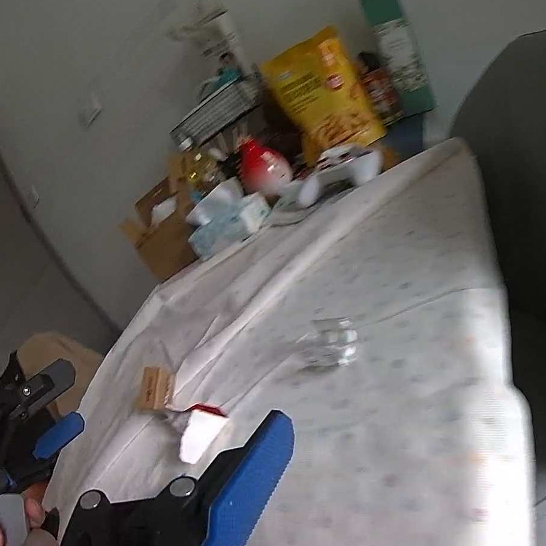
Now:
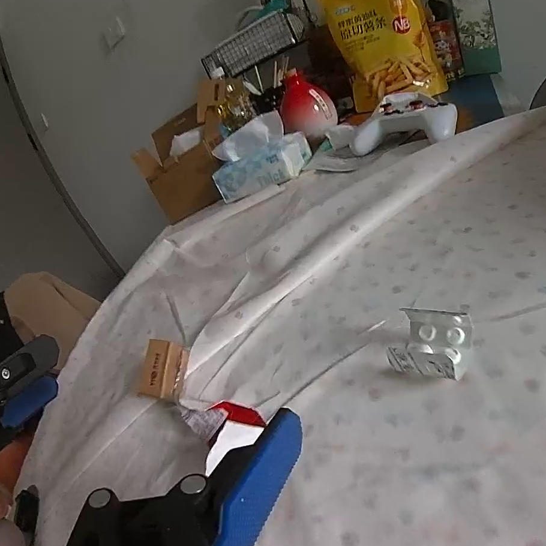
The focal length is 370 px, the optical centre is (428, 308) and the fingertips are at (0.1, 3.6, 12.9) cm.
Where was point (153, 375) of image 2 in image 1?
[148, 393]
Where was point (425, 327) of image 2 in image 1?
[329, 333]
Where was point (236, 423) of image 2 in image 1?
[200, 414]
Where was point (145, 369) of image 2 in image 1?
[142, 391]
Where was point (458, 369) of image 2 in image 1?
[348, 360]
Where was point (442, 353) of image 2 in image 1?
[339, 350]
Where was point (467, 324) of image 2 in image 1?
[357, 327]
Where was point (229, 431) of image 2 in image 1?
[194, 420]
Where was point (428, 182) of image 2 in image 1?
[348, 224]
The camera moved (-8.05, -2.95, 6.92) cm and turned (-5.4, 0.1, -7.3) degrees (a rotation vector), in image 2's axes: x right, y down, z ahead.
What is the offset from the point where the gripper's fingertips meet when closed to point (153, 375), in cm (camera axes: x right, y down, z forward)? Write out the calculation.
Same point in image 1: (148, 393)
Lens distortion: noticeable, but triangulation still works here
Without the rotation = (148, 393) rotated by (5.4, -0.1, 7.3) degrees = (144, 322)
Shift in y = 322 - 375 = -53 px
Pixels from centre = 322 - 308 = 14 px
Depth = (focal length * move down - pixels from centre * move ahead) / shift = (370 * (-2.95) - 14 * 6.92) / (-53) = (-1091.5 - 96.88) / (-53) = -1188.38 / (-53) = 22.4 cm
Right of the camera ≈ -21.3 cm
Down from the camera ≈ 5.2 cm
From the fingertips = (right, down, depth) - fingertips = (-21.3, 5.2, 22.4) - (0.1, 3.6, 12.9) = (-21.4, 1.6, 9.5) cm
Would the fingertips close on that exact spot? no
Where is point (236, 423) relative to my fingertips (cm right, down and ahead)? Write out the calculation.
Same point in image 1: (200, 414)
Lens distortion: noticeable, but triangulation still works here
Without the rotation = (200, 414) rotated by (5.4, -0.1, 7.3) degrees = (194, 348)
Shift in y = 348 - 423 = -75 px
Pixels from centre = 348 - 308 = 40 px
Depth = (focal length * move down - pixels from centre * move ahead) / shift = (370 * (-2.95) - 40 * 6.92) / (-75) = (-1091.5 - 276.8) / (-75) = -1368.3 / (-75) = 18.2 cm
Right of the camera ≈ -10.9 cm
Down from the camera ≈ 6.6 cm
From the fingertips = (right, down, depth) - fingertips = (-10.9, 6.6, 18.2) - (0.1, 3.6, 12.9) = (-11.0, 3.0, 5.3) cm
Would the fingertips close on that exact spot? no
